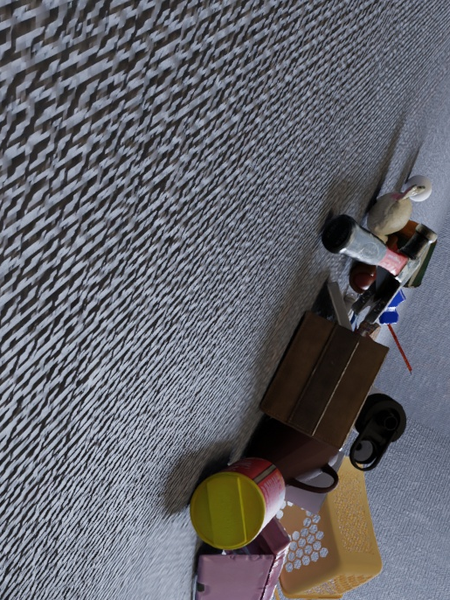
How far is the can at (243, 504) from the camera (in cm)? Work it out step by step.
Edges: (189, 503), (284, 503)
Real size ≈ 8.9 cm
Apparent size = 284 − 189 = 95 px
Focal length ≈ 800 px
Depth = focal length × real size ÷ apparent size = 800 × 8.9 ÷ 95 = 74.9 cm
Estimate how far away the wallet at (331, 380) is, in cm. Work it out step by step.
Edges: (345, 327), (295, 430)
Real size ≈ 12.0 cm
Apparent size = √((345 − 295)² + (430 − 327)²) = 114 px
Depth = focal length × real size ÷ apparent size = 800 × 12.0 ÷ 114 = 84.2 cm
